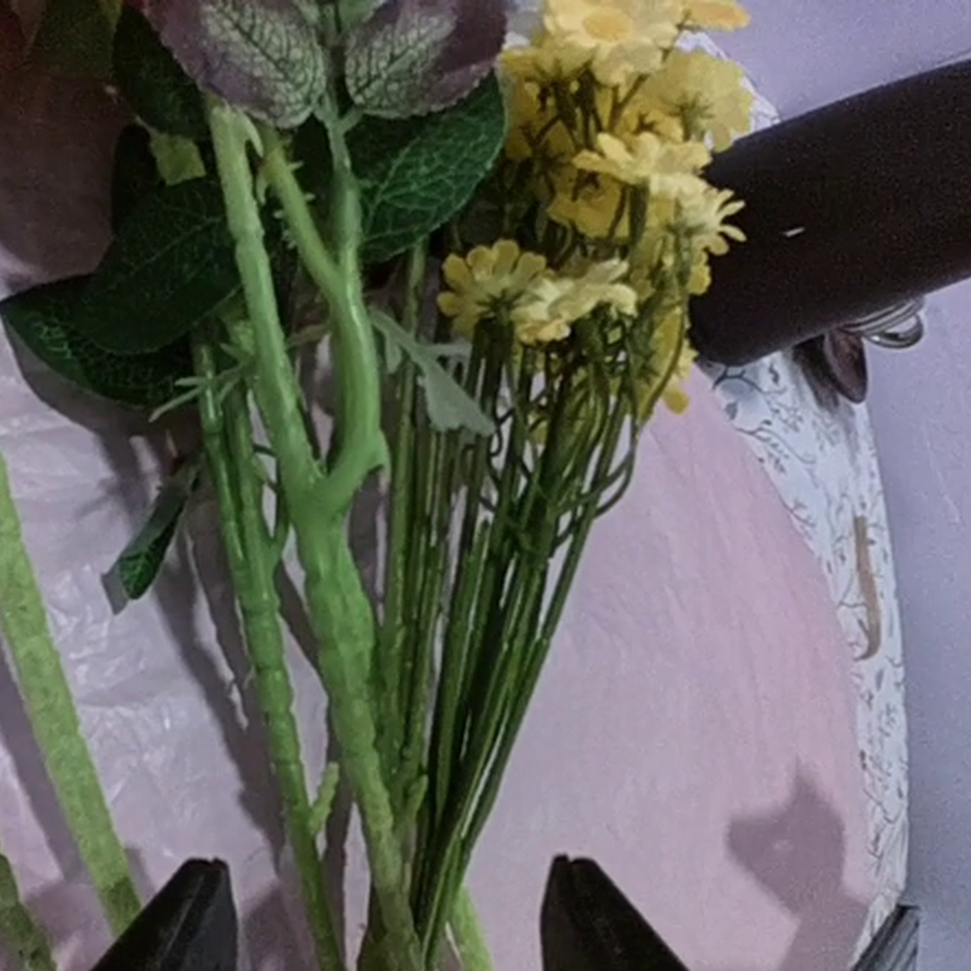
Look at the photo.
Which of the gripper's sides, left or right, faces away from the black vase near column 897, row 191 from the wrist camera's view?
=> left
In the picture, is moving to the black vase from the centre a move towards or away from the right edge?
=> towards
